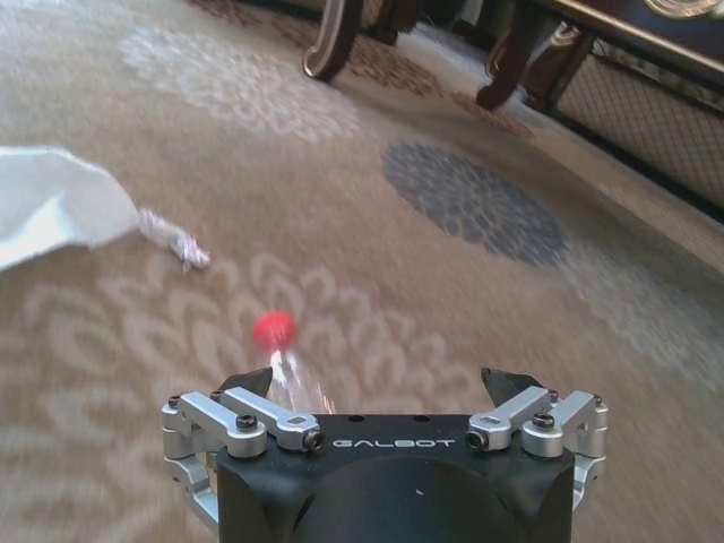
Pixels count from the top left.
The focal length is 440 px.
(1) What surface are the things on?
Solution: A patterned beige carpet
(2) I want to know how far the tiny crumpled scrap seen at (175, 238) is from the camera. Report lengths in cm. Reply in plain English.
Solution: From the viewpoint of this photo, the tiny crumpled scrap seen at (175, 238) is 40.8 cm away.
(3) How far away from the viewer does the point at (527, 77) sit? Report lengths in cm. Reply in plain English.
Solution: From the lens, the point at (527, 77) is about 174.9 cm away.
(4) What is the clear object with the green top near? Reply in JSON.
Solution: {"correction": "The clear object's top is red, not green", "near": "the gripper"}
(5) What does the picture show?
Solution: A robot gripper is over a patterned carpet with a clear, red-topped object and a white, crumpled item on it, and dark wooden furniture behind.
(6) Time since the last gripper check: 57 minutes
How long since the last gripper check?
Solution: 57 minutes
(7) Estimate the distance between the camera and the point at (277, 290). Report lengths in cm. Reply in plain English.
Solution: The point at (277, 290) has a depth from the camera of 42.5 cm.
